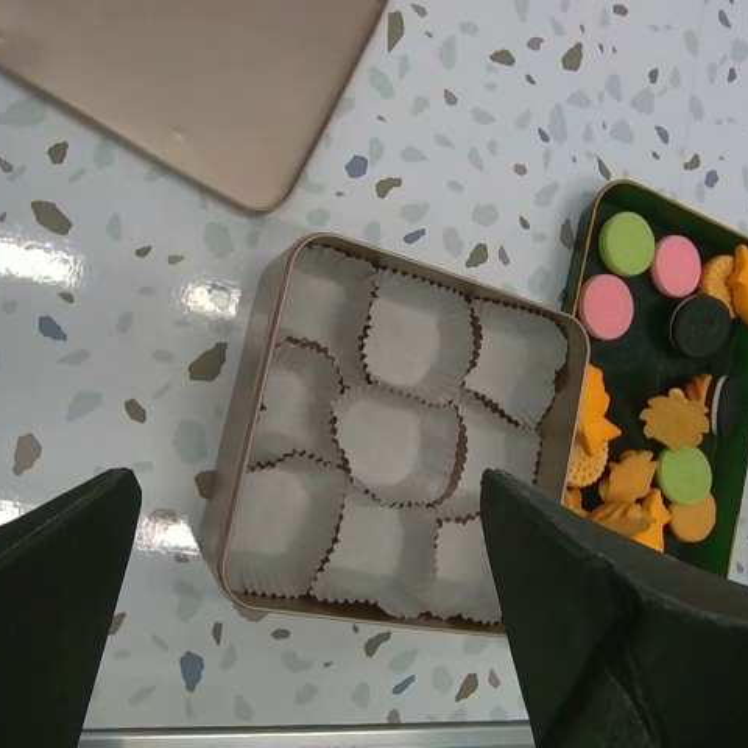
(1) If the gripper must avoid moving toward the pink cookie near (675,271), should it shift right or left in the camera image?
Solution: Left.
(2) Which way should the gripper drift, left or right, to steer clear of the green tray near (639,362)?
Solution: Left.
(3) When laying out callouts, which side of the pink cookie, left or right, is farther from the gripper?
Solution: Right.
